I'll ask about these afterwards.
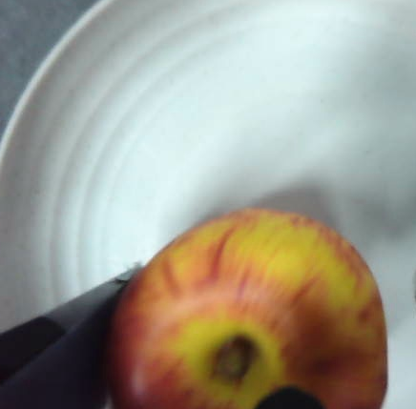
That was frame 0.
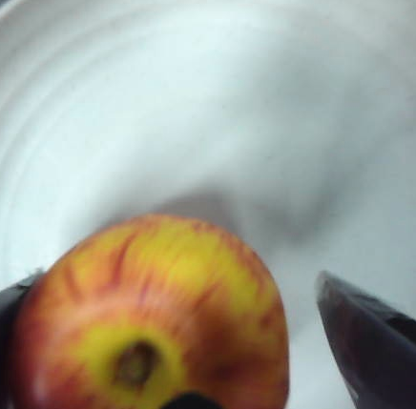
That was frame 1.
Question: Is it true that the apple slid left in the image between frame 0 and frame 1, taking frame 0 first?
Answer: yes

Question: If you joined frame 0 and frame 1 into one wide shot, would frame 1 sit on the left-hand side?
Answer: no

